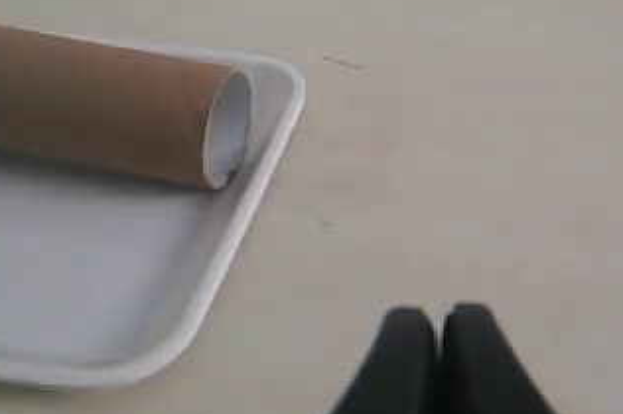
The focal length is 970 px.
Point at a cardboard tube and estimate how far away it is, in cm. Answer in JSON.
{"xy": [83, 103], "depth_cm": 38.1}
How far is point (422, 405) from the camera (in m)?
0.092
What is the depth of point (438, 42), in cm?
50.4
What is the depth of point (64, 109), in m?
0.382
